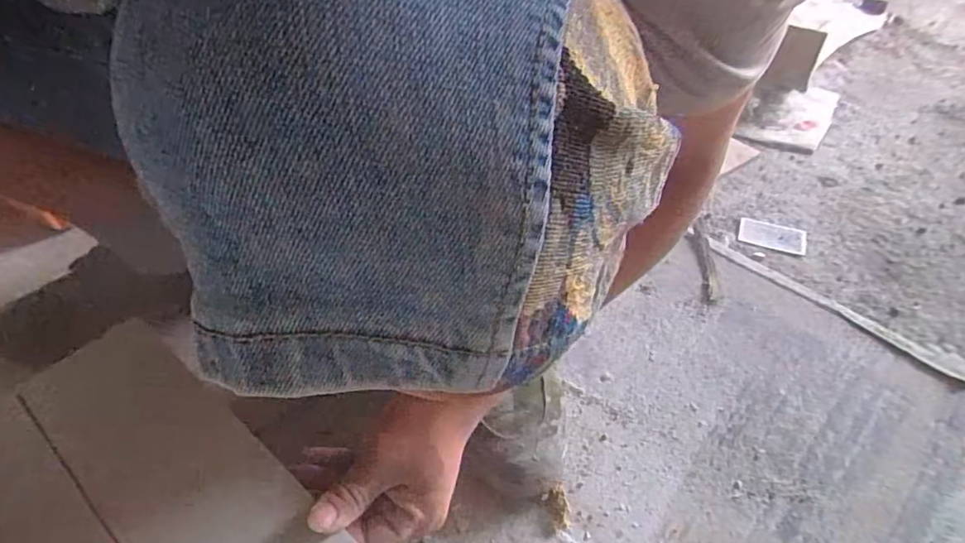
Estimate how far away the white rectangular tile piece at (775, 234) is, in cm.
78.2
